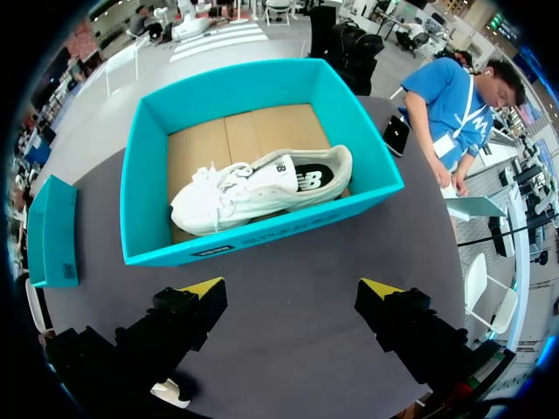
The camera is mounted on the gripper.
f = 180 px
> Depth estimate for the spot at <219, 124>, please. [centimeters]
35.0cm.
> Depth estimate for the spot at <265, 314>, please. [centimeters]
28.1cm.
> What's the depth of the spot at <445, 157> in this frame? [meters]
0.609m.
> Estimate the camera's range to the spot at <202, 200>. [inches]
9.2in.
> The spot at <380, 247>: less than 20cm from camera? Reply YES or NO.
NO.
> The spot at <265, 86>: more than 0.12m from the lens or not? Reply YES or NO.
YES.
